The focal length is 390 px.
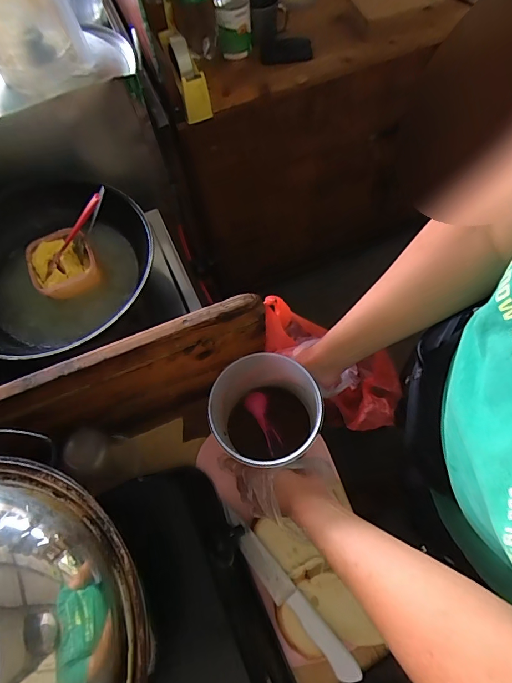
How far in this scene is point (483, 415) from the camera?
1.061ft

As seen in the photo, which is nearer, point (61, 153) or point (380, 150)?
point (61, 153)

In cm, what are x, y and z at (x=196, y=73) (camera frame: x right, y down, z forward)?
(-11.7, -51.8, 77.2)

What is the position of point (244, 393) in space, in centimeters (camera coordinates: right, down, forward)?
(-1.8, 7.4, 55.5)

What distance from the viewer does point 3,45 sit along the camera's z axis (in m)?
0.620

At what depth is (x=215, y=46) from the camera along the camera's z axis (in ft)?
3.025

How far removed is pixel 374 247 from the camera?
4.780 ft

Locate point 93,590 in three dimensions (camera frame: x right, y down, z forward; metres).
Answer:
(-0.157, 0.239, 0.364)

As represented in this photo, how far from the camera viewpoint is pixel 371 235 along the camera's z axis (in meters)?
1.420

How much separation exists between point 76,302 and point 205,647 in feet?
1.877

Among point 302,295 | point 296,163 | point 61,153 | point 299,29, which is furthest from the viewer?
point 302,295

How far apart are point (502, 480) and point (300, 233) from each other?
1.109 meters

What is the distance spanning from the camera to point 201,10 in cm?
84.1

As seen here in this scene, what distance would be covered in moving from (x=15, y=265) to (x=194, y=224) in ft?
1.660

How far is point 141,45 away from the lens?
752 millimetres

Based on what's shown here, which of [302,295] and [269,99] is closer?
[269,99]

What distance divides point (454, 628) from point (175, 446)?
0.441 m

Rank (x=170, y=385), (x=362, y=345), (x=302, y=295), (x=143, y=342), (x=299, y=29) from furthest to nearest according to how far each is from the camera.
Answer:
(x=302, y=295) > (x=299, y=29) > (x=170, y=385) > (x=362, y=345) > (x=143, y=342)

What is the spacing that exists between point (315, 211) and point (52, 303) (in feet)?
2.849

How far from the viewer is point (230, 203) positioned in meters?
1.090

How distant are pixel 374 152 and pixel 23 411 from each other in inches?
44.42

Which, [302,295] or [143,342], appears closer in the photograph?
[143,342]

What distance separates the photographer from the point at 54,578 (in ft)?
1.173
